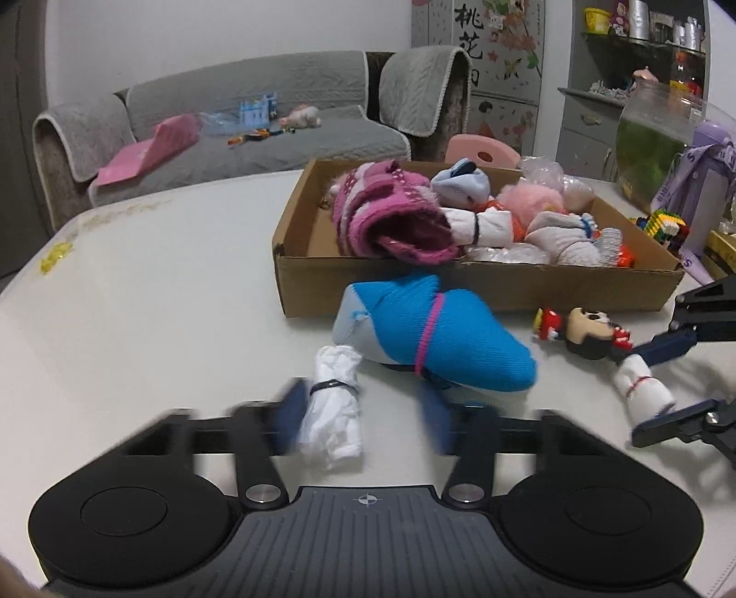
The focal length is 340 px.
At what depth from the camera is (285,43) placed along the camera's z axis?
123.1cm

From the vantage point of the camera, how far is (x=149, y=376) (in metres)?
0.175

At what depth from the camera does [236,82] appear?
121.0 cm

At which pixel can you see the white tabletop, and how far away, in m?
(161,299), 0.235 m

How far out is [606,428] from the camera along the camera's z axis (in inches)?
5.90

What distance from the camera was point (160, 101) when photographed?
3.744 feet

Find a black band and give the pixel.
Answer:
(333, 385)

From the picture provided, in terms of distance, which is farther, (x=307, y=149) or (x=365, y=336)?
(x=307, y=149)

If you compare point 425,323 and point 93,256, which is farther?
point 93,256

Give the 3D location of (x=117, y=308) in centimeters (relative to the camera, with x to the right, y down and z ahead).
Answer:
(-20.0, -0.5, 22.5)

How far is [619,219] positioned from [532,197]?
110mm

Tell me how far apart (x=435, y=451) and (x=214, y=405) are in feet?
0.372

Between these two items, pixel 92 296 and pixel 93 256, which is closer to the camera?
pixel 92 296

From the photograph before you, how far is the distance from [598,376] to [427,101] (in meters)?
1.095

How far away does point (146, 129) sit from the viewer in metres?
1.167

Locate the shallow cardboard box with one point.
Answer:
(483, 288)

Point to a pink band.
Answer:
(428, 334)

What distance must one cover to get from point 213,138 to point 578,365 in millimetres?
1350

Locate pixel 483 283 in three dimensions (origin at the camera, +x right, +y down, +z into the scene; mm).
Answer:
(67, -18, 189)

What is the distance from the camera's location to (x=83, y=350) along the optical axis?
7.36 inches

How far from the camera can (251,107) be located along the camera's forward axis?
1.213 meters
